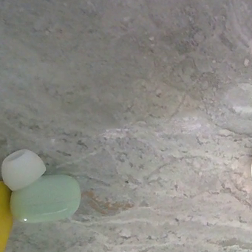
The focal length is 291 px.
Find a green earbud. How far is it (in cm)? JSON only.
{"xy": [44, 197], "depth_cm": 9.2}
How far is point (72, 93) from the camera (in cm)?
9.4
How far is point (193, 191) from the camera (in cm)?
12.6
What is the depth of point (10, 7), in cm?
8.0
